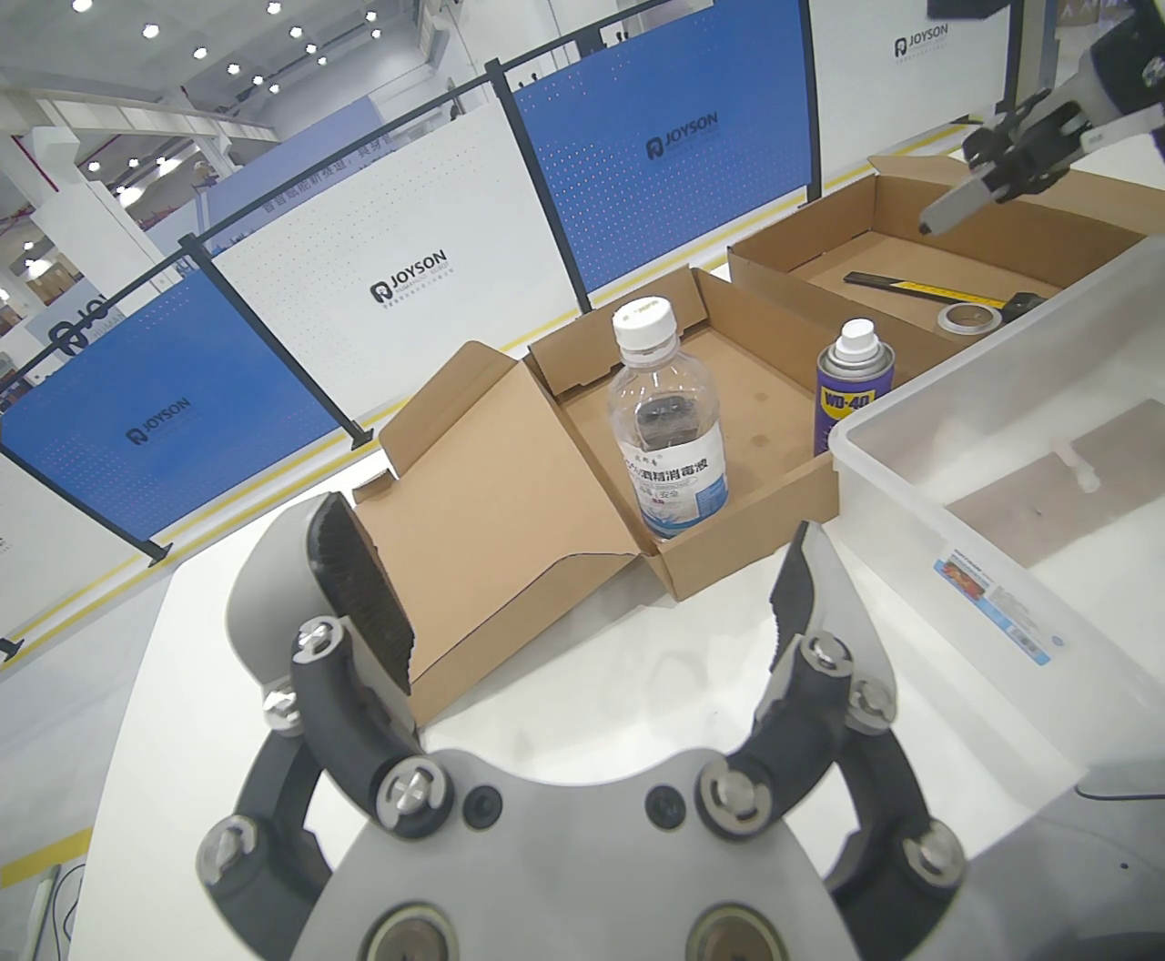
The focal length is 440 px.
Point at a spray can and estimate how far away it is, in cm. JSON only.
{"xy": [856, 369], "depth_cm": 26.1}
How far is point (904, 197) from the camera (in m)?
0.465
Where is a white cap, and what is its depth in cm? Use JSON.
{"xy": [644, 325], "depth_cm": 21.0}
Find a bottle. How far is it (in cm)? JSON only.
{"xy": [661, 401], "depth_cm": 23.3}
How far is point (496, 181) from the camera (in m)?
1.983
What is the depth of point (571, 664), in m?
0.308
